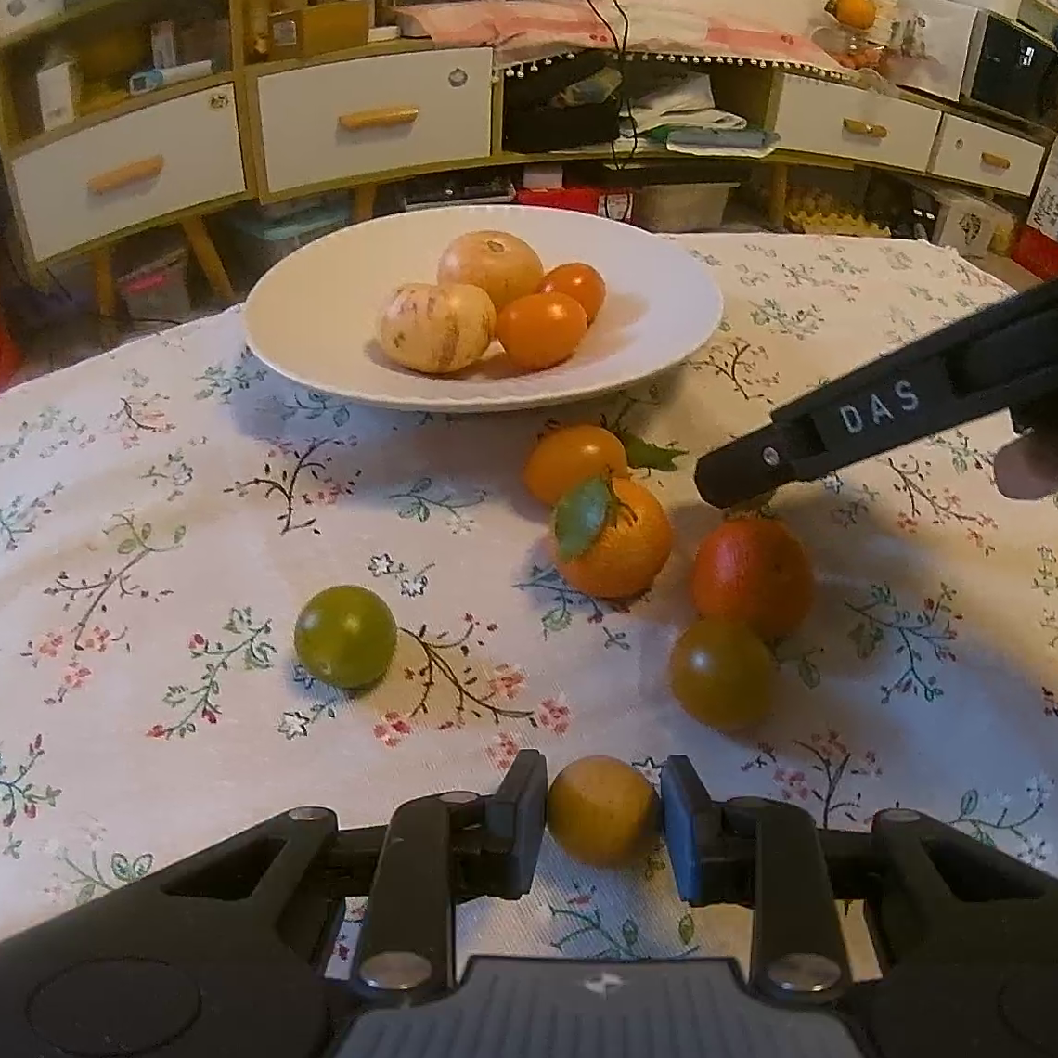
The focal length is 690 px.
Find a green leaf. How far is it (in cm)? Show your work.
Location: (584, 509)
Edges: (557, 545), (608, 485)
Size in pixels = sqrt((608 - 557)**2 + (545 - 485)**2) = 79 px
True size ~ 2.3 cm
Distance = focal length * true size / size in pixels = 690 * 2.3 / 79 = 20.1 cm
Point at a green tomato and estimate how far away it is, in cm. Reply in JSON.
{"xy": [346, 631], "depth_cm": 17.7}
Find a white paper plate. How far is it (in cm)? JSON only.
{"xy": [316, 308], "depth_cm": 27.2}
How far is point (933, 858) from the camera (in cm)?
8.4
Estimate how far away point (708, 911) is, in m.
0.16
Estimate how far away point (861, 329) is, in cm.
35.5
